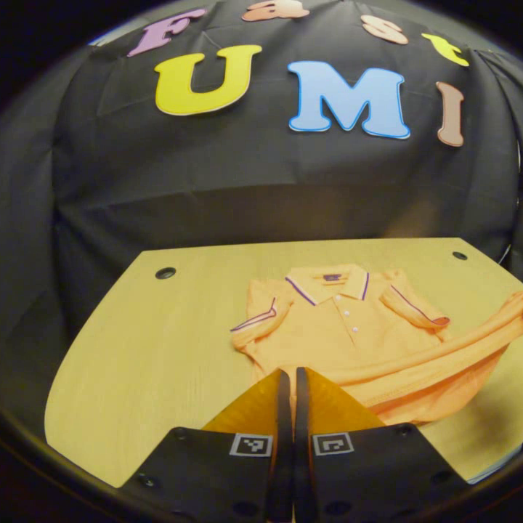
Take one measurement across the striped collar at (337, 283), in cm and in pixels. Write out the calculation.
Real size ≈ 16.0 cm
Opposite edges: (294, 287), (367, 281)
Apparent size = sqrt((367 - 294)^2 + (287 - 281)^2) = 73 px
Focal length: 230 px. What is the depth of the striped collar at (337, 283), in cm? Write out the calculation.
Distance from the camera = focal length * real size / apparent size = 230 * 16.0 / 73 = 50.4 cm
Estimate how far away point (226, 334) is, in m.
0.368
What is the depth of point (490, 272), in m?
0.524
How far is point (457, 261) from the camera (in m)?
0.586
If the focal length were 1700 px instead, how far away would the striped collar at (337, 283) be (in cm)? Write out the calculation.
Distance from the camera = focal length * real size / apparent size = 1700 * 16.0 / 73 = 372.6 cm
